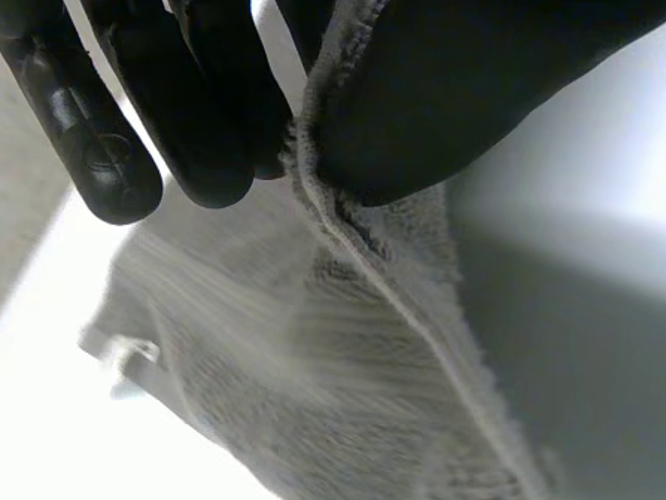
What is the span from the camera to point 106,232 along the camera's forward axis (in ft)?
1.728

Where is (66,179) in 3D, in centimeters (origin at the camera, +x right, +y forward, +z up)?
(-30.4, 63.8, 8.0)

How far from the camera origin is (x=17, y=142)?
0.597 m

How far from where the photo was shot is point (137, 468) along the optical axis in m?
0.344

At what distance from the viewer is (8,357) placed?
56.0cm

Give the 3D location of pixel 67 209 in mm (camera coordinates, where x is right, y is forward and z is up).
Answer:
(-293, 622, 45)

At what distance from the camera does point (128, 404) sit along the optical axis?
37.9 cm

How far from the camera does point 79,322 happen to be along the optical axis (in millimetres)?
483

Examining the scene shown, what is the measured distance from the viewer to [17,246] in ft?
2.058

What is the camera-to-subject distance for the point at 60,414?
0.438m
